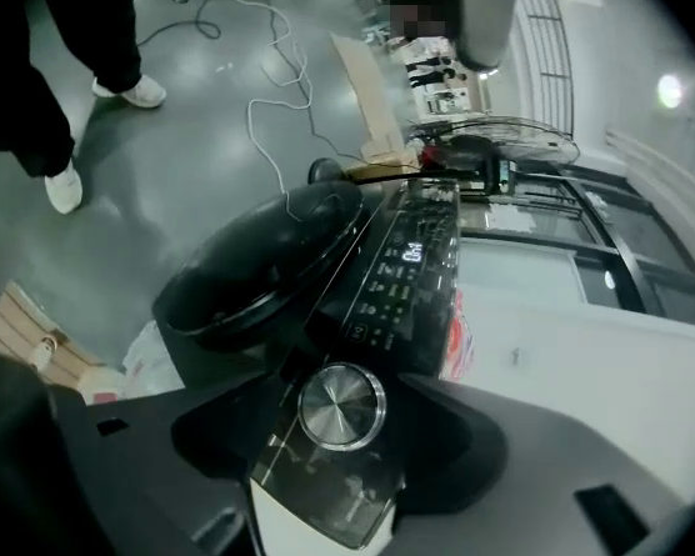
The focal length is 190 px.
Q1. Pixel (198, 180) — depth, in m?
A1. 0.48

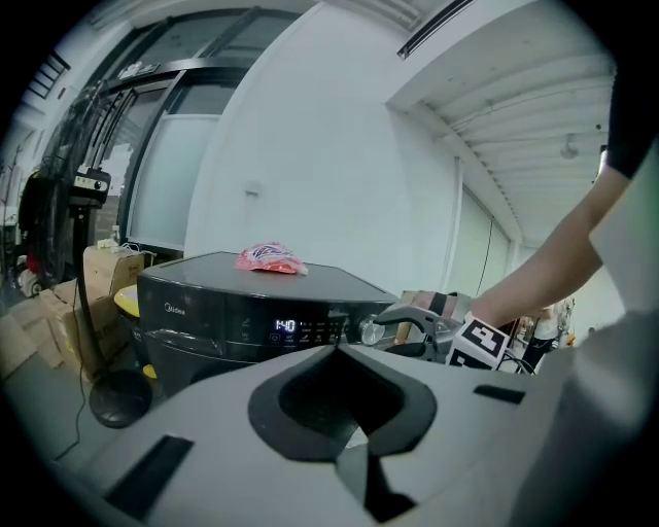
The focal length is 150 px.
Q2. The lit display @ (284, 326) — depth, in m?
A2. 0.25

